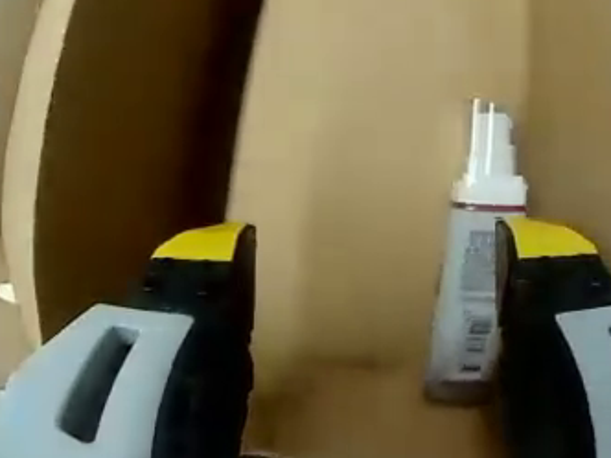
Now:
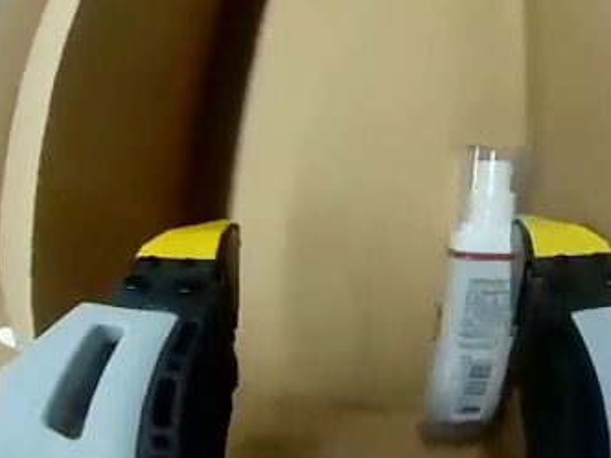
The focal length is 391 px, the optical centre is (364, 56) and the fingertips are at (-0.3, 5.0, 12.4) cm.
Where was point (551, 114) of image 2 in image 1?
[550, 80]
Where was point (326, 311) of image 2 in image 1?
[330, 265]
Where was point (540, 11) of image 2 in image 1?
out of view
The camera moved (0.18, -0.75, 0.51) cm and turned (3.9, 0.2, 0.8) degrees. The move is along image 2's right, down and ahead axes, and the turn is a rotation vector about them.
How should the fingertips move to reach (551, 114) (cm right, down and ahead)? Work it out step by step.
In image 1: (550, 80)
Lens distortion: too large to triangulate
Estimated depth ≈ 13.5 cm
Right of the camera ≈ 7.1 cm
Down from the camera ≈ 2.2 cm
Offset = (right, down, depth) − fingertips = (7.1, 2.2, 13.5) − (-0.3, 5.0, 12.4) = (7.4, -2.8, 1.1) cm
Between the fingers? no
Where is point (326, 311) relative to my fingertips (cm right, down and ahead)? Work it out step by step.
In image 1: (330, 265)
Lens distortion: too large to triangulate
Estimated depth ≈ 13.8 cm
Right of the camera ≈ -1.6 cm
Down from the camera ≈ 10.7 cm
Offset = (right, down, depth) − fingertips = (-1.6, 10.7, 13.8) − (-0.3, 5.0, 12.4) = (-1.3, 5.7, 1.4) cm
Between the fingers? no
